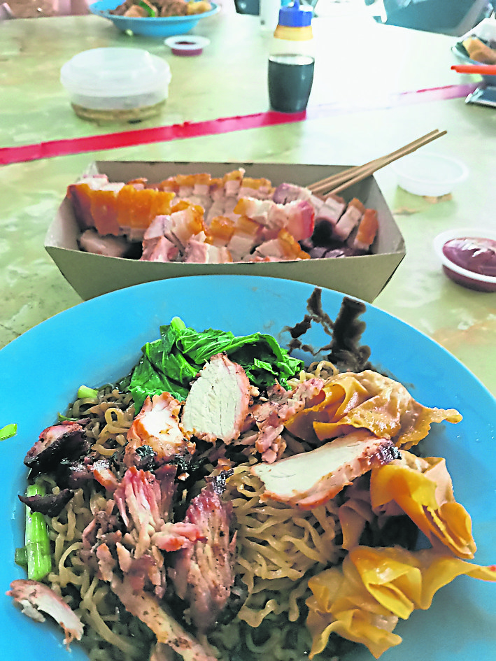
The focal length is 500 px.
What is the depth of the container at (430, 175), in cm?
45.7
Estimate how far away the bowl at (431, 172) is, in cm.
45.7
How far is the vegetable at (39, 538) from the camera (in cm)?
20.1
